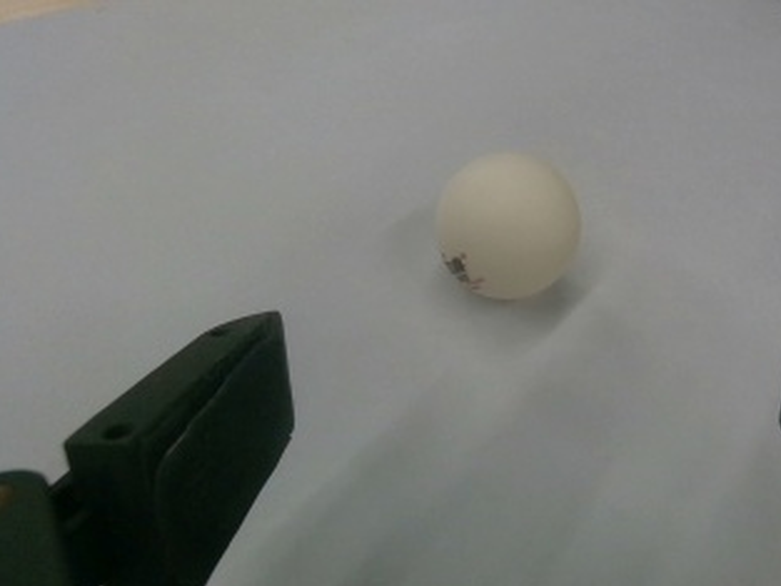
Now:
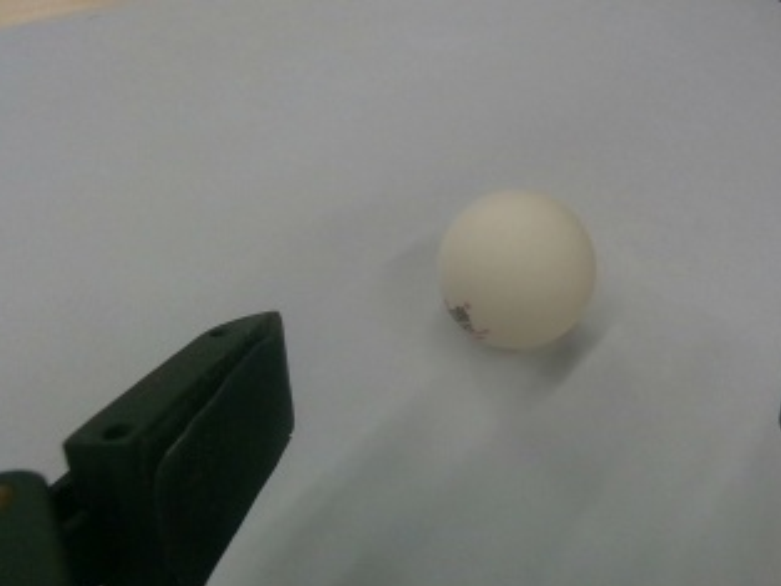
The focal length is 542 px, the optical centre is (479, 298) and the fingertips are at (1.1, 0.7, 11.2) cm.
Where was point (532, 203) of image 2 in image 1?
[522, 163]
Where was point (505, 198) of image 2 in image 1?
[497, 159]
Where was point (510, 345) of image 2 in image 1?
[504, 295]
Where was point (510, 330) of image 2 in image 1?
[504, 279]
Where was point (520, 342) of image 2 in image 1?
[514, 292]
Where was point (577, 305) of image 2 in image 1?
[565, 255]
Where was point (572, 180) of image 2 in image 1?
[561, 154]
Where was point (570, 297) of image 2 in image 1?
[558, 249]
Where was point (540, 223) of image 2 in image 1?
[529, 182]
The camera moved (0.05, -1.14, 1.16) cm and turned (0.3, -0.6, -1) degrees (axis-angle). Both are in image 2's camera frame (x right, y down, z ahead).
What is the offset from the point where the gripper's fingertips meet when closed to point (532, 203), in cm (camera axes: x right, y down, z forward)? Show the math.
In image 1: (522, 163)
Lens distortion: small
Without the rotation = (522, 163) rotated by (-0.3, 0.6, 1) degrees = (530, 167)
Disparity in y = 167 - 203 = -36 px
Pixels from centre = 167 - 298 = -131 px
Depth = (focal length × move down - pixels from centre × move ahead) / disparity = (542 × (-1.14) - (-131) × 1.16) / (-36) = (-617.88 - (-151.96)) / (-36) = -465.92 / (-36) = 12.9 cm
Right of the camera = (x - centre x) × depth / focal length = (532 - 479) × 12.9 / 542 = 1.3 cm
Down from the camera = (y - centre y) × depth / focal length = (203 - 298) × 12.9 / 542 = -2.3 cm
From the fingertips = (right, down, depth) - fingertips = (1.3, -2.3, 12.9) - (1.1, 0.7, 11.2) = (0.2, -3.0, 1.7) cm
If I closed now, would that point be between the fingertips? no
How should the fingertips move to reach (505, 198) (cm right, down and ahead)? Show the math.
In image 1: (497, 159)
Lens distortion: small
Without the rotation = (497, 159) rotated by (-0.3, 0.6, 1) degrees = (505, 162)
Disparity in y = 162 - 198 = -36 px
Pixels from centre = 162 - 298 = -136 px
Depth = (focal length × move down - pixels from centre × move ahead) / disparity = (542 × (-1.14) - (-136) × 1.16) / (-36) = (-617.88 - (-157.76)) / (-36) = -460.12 / (-36) = 12.8 cm
Right of the camera = (x - centre x) × depth / focal length = (505 - 479) × 12.8 / 542 = 0.6 cm
Down from the camera = (y - centre y) × depth / focal length = (198 - 298) × 12.8 / 542 = -2.4 cm
From the fingertips = (right, down, depth) - fingertips = (0.6, -2.4, 12.8) - (1.1, 0.7, 11.2) = (-0.5, -3.1, 1.6) cm
If I closed now, would that point be between the fingertips? no
